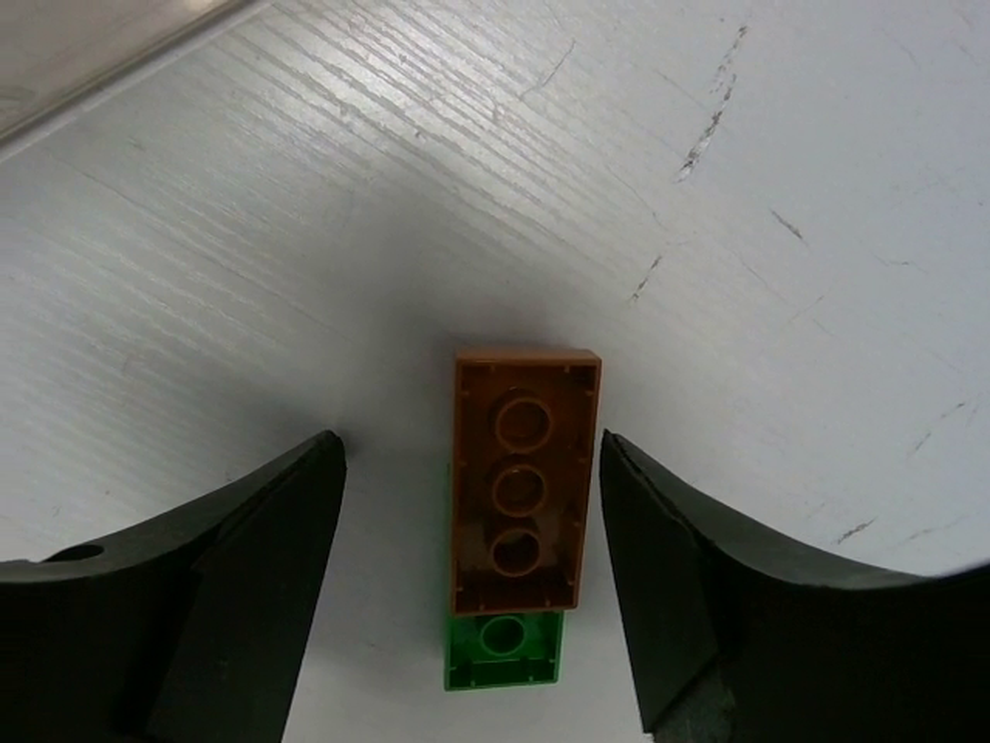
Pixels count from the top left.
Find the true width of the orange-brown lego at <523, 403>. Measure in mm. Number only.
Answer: 30
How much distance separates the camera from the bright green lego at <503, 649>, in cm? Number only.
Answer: 16.3
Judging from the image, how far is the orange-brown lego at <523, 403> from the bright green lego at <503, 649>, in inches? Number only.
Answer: 2.9
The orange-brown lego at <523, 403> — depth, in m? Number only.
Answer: 0.133
